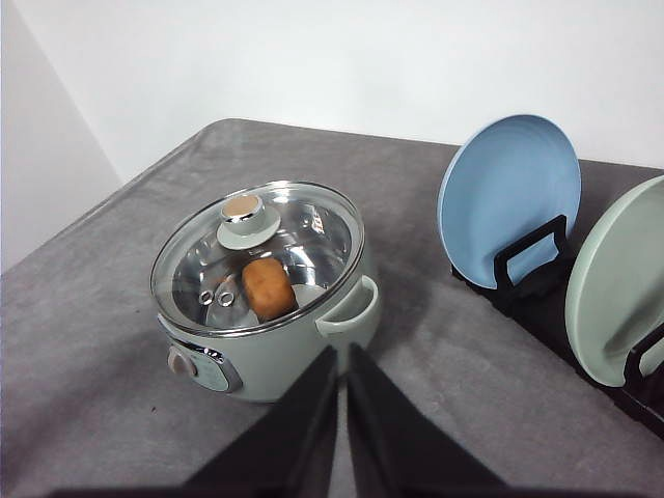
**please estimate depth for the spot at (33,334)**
0.693 meters

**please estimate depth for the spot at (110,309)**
0.701 meters

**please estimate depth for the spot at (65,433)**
0.553 meters

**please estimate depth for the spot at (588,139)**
0.720 meters

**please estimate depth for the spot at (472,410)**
0.476 meters

